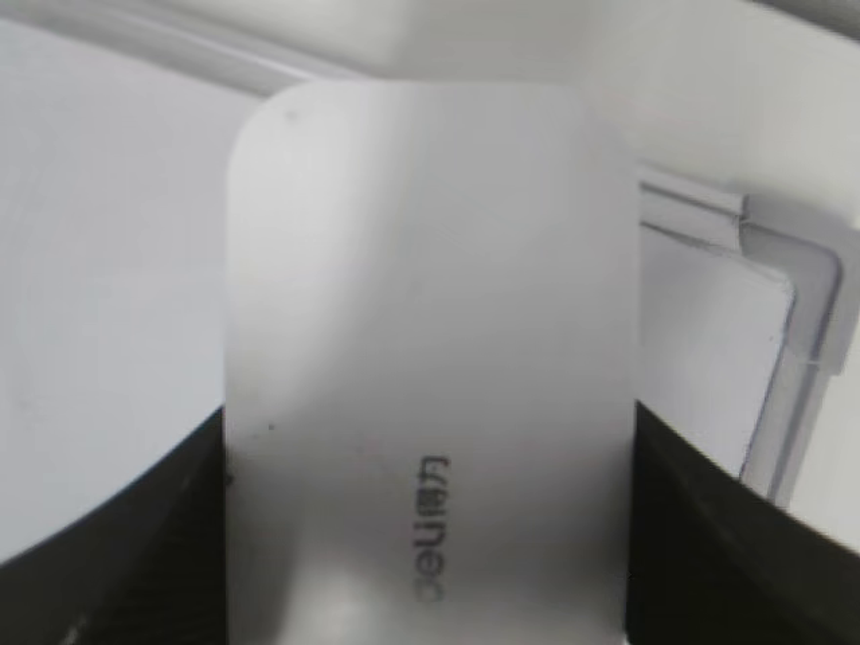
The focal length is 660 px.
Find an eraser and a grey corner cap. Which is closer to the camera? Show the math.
Eraser: pixel (427, 364), depth ≈ 9.4 cm
Grey corner cap: pixel (816, 255), depth ≈ 22.7 cm
Compare the depths: 9.4 < 22.7
Answer: eraser
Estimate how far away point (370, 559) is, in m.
0.094
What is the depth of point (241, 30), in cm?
21.7
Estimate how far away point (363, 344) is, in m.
0.094
